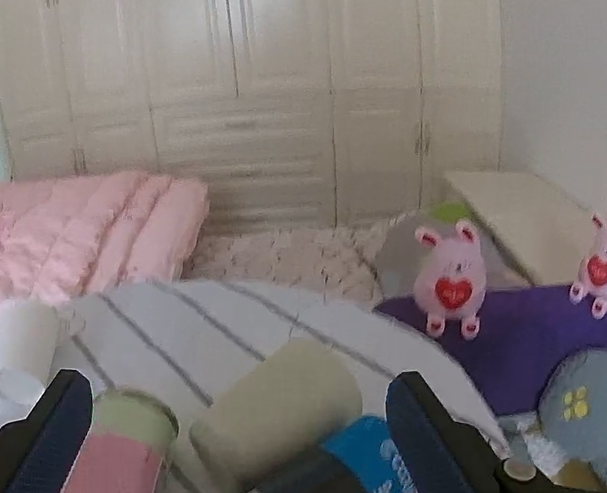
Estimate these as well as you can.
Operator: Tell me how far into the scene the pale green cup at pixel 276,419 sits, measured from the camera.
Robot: Roughly 28 cm.
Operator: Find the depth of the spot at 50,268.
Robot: Roughly 97 cm.
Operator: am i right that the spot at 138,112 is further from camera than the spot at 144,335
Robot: Yes.
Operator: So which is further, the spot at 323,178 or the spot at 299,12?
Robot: The spot at 323,178.
